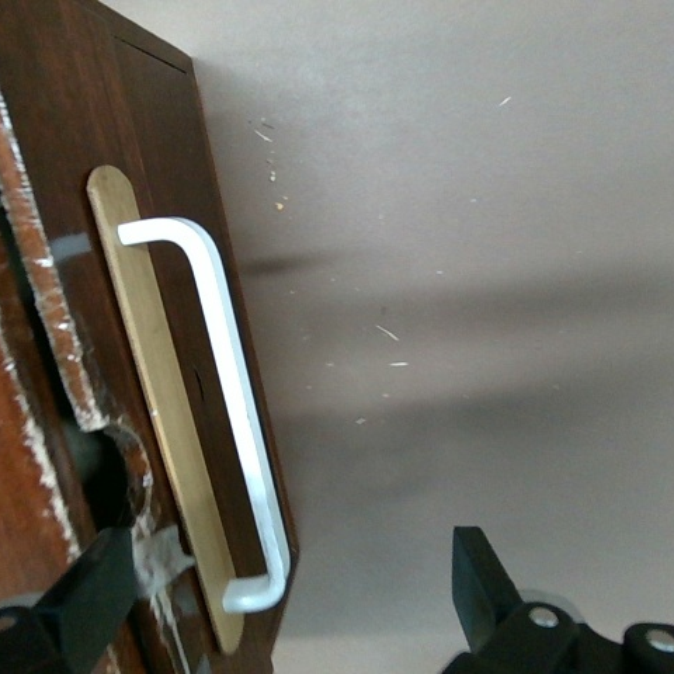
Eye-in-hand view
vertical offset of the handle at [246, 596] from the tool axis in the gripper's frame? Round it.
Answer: 0.04 meters down
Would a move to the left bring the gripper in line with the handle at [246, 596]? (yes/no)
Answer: yes
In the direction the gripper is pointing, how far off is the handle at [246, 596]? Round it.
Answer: ~0.05 meters
